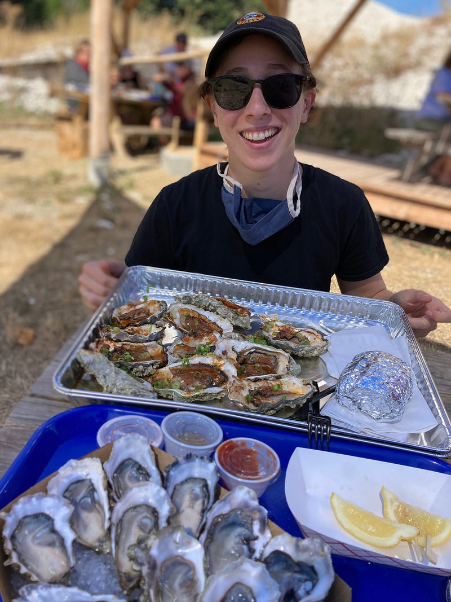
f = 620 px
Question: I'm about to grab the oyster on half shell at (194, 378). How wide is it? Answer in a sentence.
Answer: The real-world width of the oyster on half shell at (194, 378) is close to 5.7 cm.

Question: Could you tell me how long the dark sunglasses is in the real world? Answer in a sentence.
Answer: The real-world length of the dark sunglasses comes to approximately 12.6 cm.

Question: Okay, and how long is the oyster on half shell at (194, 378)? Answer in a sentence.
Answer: From one end to the other, the oyster on half shell at (194, 378) is roughly 10.9 cm.

